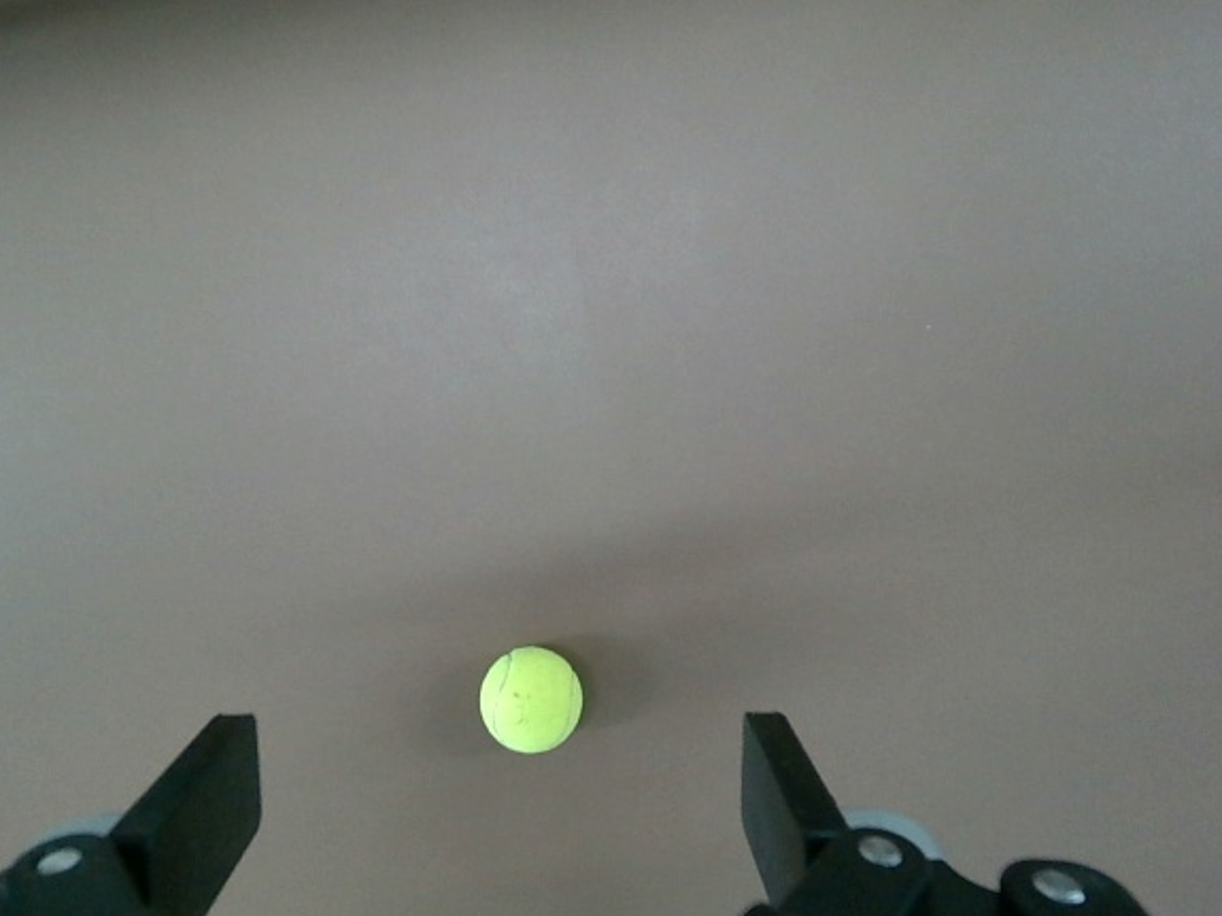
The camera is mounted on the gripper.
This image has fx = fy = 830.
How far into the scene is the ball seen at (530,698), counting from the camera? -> Depth: 20.0 inches.
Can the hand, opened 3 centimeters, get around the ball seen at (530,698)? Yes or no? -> no
